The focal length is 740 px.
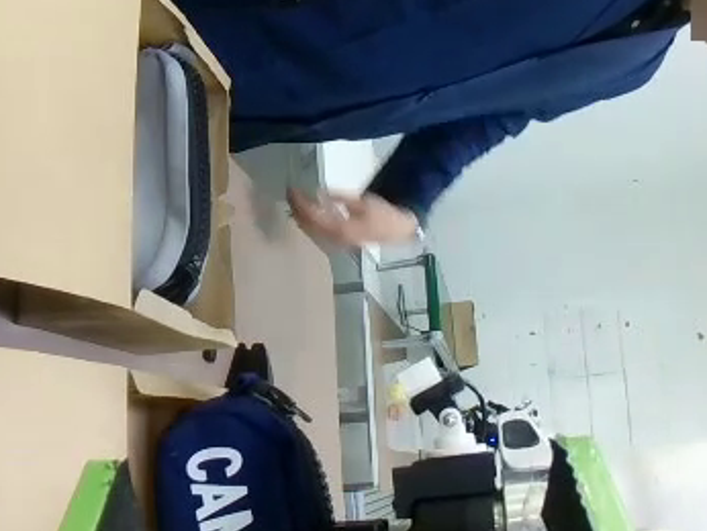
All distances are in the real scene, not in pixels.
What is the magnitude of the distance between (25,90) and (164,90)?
194 millimetres

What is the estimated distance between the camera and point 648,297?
3489 mm

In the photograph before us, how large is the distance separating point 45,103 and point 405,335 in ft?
7.082

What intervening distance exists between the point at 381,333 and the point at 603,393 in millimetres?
1659

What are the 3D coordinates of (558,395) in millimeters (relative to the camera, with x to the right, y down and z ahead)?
(1003, 631, 3479)

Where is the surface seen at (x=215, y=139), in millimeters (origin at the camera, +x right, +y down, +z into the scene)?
(-122, -111, 640)

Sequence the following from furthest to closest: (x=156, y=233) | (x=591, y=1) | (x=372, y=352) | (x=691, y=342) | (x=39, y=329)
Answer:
(x=691, y=342), (x=372, y=352), (x=591, y=1), (x=156, y=233), (x=39, y=329)

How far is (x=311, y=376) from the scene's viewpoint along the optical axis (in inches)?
42.81

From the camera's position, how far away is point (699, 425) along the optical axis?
10.697ft

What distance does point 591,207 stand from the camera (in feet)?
12.129

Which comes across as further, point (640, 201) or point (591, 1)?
point (640, 201)

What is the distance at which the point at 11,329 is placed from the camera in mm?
430

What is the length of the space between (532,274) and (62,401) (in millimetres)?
3489

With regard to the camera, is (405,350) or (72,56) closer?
(72,56)

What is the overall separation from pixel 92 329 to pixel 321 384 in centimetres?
70.1

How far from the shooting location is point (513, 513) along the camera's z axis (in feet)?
1.367

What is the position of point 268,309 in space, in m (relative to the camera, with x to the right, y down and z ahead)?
(-0.108, 0.056, 0.934)

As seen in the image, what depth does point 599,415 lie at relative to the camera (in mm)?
3399

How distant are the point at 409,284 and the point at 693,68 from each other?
58.48 inches

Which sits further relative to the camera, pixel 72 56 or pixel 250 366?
pixel 250 366

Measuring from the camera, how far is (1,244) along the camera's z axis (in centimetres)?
33.6

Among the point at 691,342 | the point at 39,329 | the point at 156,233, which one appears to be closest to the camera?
the point at 39,329

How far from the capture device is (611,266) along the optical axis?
358.4 centimetres
